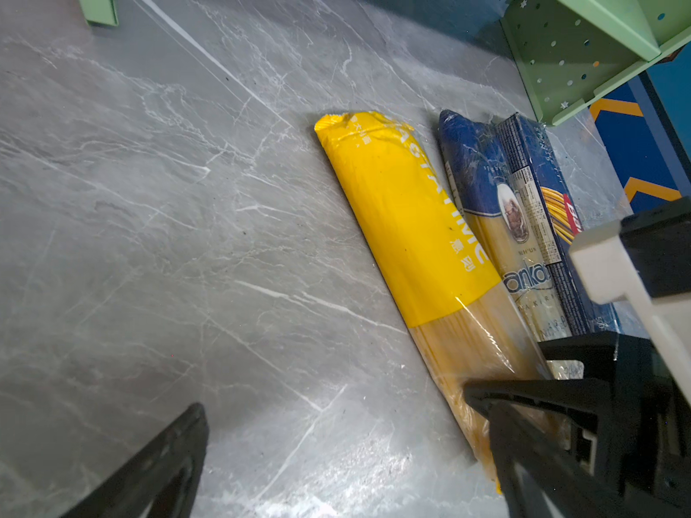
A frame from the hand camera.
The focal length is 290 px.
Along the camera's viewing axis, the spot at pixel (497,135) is 32.9 cm out.
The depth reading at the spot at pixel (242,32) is 21.4 cm.
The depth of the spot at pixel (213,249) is 16.8 cm.
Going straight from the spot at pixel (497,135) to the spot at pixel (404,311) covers 24.5 cm.
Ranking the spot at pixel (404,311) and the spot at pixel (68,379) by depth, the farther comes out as the spot at pixel (404,311).
